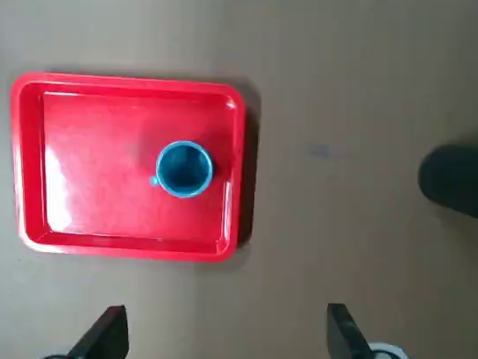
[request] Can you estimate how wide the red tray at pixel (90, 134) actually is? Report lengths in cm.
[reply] 32.9cm
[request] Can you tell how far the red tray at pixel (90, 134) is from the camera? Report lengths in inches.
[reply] 20.2in
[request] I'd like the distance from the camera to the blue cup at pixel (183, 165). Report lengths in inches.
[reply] 20.4in
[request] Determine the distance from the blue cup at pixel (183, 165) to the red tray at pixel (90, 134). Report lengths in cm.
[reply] 14.8cm
